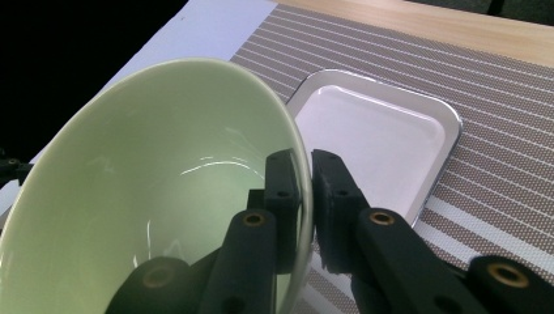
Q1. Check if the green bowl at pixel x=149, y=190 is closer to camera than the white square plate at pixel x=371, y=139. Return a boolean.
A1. True

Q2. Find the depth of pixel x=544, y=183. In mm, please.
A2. Somewhere near 204 mm.

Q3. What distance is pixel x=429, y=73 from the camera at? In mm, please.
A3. The depth is 273 mm.

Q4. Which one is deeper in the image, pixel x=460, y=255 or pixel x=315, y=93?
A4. I'd go with pixel x=315, y=93.

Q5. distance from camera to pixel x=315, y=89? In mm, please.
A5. That's 304 mm.

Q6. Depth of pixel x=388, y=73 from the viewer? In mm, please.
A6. Approximately 287 mm.

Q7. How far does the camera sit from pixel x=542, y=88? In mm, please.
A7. Estimated at 234 mm.

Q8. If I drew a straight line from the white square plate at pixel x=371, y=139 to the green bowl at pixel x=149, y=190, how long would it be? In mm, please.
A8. That's roughly 194 mm.

